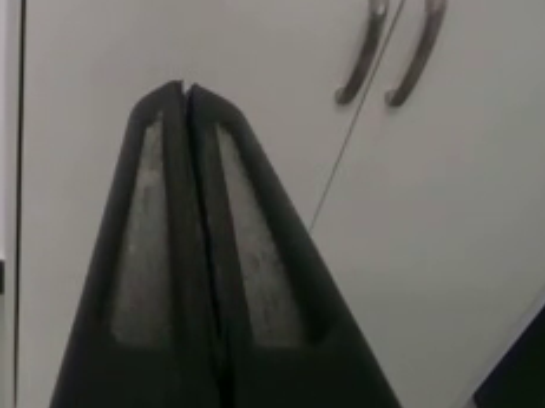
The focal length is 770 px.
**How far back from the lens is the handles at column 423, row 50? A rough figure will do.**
approx. 602 millimeters

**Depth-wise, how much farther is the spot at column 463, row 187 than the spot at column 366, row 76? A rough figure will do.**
approx. 119 millimeters

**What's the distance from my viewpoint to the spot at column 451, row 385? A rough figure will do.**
approx. 1009 millimeters

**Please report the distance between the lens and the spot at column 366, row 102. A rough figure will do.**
approx. 641 millimeters

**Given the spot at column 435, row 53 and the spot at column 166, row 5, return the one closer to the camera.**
the spot at column 166, row 5

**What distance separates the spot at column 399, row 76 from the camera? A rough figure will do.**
approx. 629 millimeters

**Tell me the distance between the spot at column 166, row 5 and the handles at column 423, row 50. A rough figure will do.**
approx. 201 millimeters

